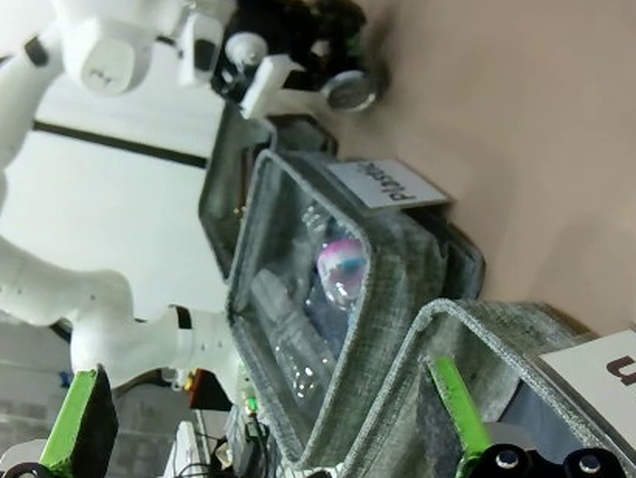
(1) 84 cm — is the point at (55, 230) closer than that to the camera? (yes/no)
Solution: No.
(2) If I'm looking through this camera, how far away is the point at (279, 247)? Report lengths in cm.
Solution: The point at (279, 247) sits about 66.6 cm away.
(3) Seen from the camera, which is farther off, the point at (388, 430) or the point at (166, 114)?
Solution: That's the point at (166, 114).
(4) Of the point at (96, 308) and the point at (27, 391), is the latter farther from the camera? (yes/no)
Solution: Yes.
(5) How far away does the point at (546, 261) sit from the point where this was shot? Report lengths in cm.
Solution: It's about 36.7 cm away.
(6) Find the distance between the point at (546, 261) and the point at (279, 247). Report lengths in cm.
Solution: Somewhere around 36.0 cm.
